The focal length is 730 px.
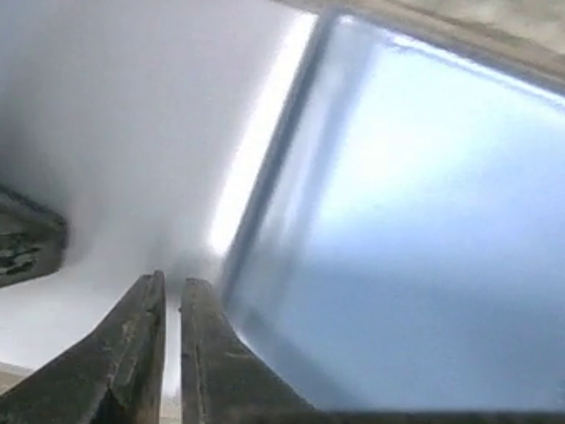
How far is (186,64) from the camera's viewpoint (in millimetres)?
135

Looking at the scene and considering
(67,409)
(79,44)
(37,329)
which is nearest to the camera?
(67,409)

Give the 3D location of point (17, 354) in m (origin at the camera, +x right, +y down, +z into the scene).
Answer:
(-0.058, 0.031, 0.154)

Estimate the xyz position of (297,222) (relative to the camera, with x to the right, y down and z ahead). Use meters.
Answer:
(0.002, 0.002, 0.144)

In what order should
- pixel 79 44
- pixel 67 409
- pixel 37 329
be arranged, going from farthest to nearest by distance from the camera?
pixel 37 329 > pixel 79 44 > pixel 67 409

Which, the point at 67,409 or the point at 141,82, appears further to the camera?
the point at 141,82

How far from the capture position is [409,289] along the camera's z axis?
0.139 meters

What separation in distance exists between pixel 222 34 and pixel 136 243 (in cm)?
4.5

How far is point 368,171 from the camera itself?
0.449 ft

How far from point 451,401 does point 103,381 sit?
0.077 meters

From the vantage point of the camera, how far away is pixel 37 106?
13.1 cm

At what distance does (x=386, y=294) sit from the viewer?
0.462ft

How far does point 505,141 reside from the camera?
12.7 centimetres

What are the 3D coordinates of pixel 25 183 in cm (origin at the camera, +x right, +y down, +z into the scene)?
(-5.0, -0.5, 13.6)

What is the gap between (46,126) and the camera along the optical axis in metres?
0.132

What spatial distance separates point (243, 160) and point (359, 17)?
35mm

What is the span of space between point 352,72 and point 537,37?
0.032 m

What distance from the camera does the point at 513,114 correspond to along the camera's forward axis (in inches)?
4.96

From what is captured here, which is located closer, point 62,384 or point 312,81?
point 62,384

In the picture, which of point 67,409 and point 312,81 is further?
point 312,81

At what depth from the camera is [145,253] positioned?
0.149 metres

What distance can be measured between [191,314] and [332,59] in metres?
0.054

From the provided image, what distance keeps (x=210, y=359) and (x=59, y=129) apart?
59mm
